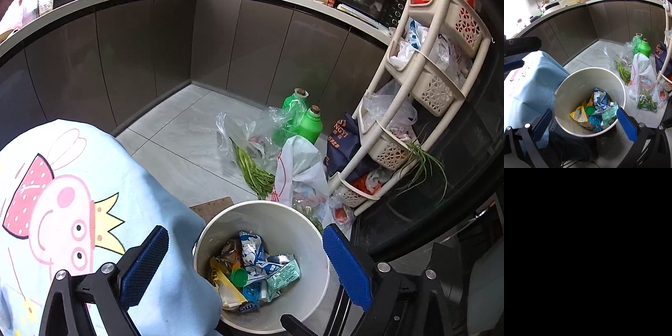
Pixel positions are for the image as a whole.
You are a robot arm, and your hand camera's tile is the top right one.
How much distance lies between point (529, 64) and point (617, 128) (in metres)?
0.662

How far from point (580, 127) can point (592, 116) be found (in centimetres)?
6.4

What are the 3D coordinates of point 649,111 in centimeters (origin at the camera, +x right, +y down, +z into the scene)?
(51.7, 22.0, 47.9)

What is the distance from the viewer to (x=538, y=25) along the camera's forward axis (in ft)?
1.930

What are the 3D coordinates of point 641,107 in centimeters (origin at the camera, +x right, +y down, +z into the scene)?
(42.9, 18.4, 51.7)

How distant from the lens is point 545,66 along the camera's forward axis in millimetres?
195

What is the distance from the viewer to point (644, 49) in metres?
0.484

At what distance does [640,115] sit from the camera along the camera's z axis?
0.498m

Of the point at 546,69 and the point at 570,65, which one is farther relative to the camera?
the point at 570,65

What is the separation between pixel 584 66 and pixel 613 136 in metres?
0.840

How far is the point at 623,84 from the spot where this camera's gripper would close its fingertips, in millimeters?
106

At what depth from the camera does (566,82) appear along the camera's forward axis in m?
0.251

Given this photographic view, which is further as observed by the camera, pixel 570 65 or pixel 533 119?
pixel 570 65

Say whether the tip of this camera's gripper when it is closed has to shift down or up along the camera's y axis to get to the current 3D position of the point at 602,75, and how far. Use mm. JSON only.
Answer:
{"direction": "up", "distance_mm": 65}

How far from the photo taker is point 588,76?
27.0 cm

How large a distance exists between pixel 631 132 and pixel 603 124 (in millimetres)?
244

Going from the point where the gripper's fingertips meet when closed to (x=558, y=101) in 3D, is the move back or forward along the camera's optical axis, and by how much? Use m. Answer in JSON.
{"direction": "forward", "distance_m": 0.091}

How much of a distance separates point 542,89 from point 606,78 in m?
0.188

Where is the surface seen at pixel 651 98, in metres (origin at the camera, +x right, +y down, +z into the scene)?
(0.507, 0.110, 0.475)

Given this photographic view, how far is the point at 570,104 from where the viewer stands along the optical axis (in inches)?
11.15

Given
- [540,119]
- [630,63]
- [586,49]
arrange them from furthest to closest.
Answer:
[586,49] → [630,63] → [540,119]

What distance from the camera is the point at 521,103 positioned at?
0.376 ft

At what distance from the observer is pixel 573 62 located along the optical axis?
111.4 centimetres

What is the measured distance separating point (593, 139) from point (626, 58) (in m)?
0.747

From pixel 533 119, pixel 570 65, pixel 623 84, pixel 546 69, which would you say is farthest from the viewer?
pixel 570 65

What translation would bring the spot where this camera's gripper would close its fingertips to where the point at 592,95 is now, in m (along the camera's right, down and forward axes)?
(0.023, 0.006, 0.192)

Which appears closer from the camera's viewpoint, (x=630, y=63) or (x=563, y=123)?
(x=563, y=123)
